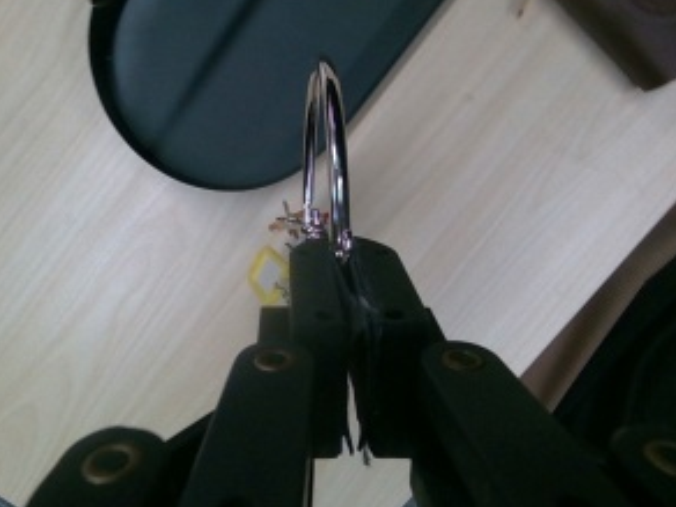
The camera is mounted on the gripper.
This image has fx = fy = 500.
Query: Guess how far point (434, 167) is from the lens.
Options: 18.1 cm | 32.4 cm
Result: 32.4 cm
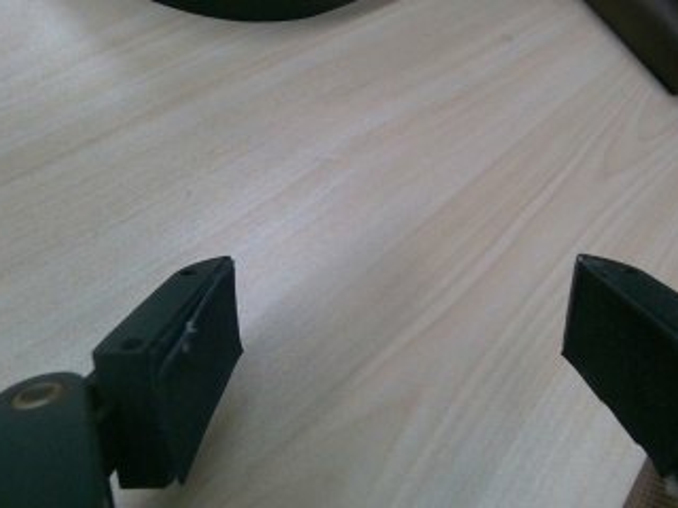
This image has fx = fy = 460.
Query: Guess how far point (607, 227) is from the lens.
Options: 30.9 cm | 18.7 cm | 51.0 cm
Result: 18.7 cm
